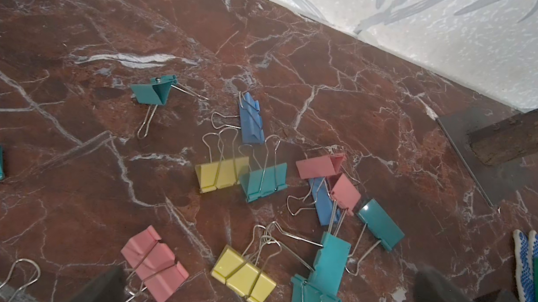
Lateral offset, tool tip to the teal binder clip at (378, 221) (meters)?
0.127 m to the right
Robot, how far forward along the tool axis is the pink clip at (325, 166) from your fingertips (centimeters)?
about 19.0 cm
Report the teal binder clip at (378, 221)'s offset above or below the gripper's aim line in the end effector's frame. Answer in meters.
0.161 m down
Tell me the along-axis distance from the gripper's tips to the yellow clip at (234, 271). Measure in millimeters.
about 105 mm
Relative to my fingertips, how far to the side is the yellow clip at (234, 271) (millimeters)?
27 mm to the left
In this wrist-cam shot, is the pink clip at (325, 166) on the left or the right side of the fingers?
right
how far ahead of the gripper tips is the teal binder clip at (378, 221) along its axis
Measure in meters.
about 0.187 m
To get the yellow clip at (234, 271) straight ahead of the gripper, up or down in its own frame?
down
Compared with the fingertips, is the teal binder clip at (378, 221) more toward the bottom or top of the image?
top
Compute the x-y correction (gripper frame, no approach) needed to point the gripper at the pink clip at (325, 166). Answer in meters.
0.061 m to the right; 0.093 m down
